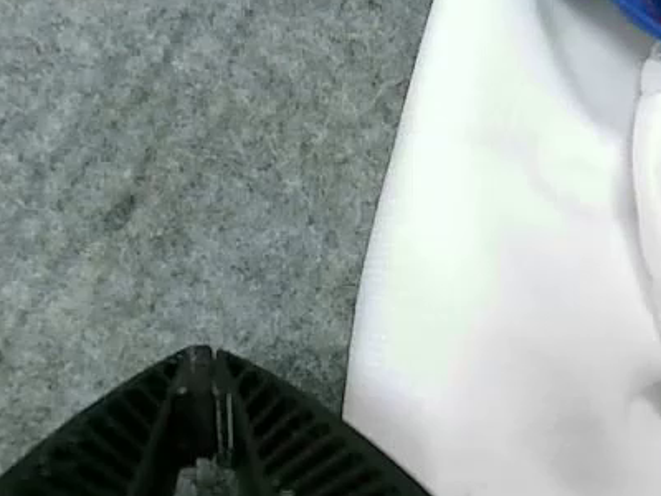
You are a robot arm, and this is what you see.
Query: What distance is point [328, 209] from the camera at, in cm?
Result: 15.7 centimeters
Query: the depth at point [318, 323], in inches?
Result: 5.9 inches
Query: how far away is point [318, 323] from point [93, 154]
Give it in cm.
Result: 5.7 centimeters
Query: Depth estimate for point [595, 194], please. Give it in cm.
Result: 15.0 centimeters
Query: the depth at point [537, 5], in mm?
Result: 166 millimeters
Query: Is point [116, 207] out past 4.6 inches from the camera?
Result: yep
